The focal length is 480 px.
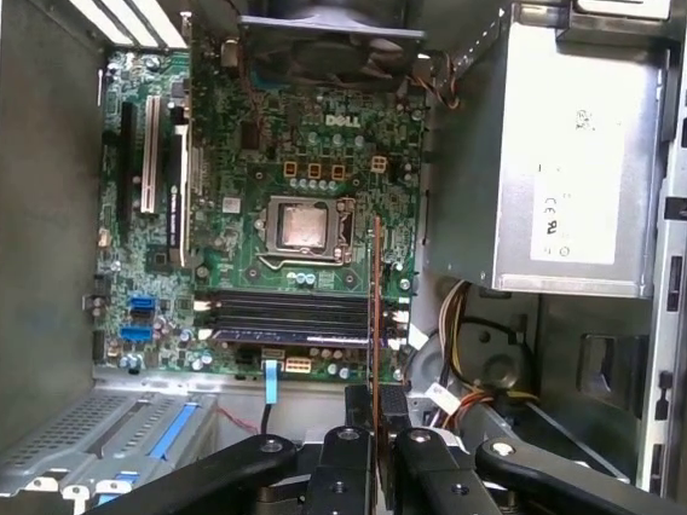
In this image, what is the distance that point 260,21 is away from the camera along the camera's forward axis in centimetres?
22.2

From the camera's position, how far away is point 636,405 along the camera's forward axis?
0.789 feet

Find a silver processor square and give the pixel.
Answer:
(304,224)

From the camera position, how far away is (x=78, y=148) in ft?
1.08

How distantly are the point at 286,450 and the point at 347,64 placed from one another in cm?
23.0

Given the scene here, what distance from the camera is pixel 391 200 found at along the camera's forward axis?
37.3 centimetres

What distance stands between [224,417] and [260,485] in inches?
12.25

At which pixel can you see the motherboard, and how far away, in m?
(310, 143), 0.365 m

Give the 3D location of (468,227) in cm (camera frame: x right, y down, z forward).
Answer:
(7.2, -1.7, 27.8)

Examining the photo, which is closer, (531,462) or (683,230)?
(531,462)

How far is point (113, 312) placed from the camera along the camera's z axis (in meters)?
0.36

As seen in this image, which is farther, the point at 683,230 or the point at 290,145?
the point at 290,145

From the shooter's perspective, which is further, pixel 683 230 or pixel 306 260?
pixel 306 260

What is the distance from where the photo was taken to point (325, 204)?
0.36 metres

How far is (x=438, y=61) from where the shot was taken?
32.5cm

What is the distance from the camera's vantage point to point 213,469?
0.10 m

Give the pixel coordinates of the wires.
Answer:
(451, 311)

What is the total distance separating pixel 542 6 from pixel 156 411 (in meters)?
0.34

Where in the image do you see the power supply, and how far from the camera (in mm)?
[564, 166], 234 mm

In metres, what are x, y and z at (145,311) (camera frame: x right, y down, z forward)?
(-0.150, 0.041, 0.359)

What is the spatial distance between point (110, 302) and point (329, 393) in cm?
18.7
